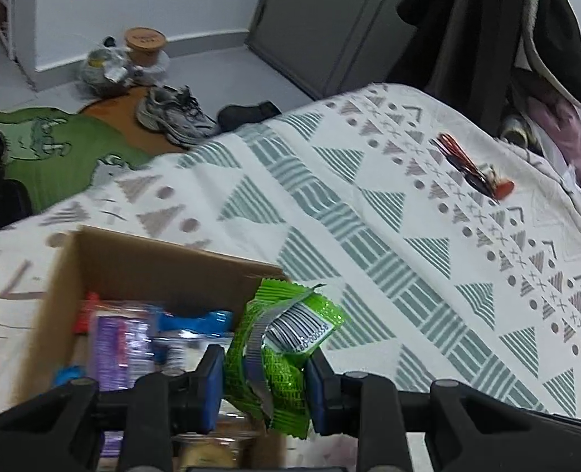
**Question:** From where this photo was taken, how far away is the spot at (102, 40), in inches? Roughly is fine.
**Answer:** 46 inches.

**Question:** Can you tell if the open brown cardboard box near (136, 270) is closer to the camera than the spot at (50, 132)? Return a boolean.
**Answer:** True

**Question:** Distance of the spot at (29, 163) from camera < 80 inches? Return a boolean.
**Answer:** True

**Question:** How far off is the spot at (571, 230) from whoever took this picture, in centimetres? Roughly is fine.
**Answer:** About 65 centimetres.

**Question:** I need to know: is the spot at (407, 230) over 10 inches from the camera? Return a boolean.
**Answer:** True

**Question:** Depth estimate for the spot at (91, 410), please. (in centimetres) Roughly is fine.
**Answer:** The spot at (91, 410) sits about 8 centimetres away.

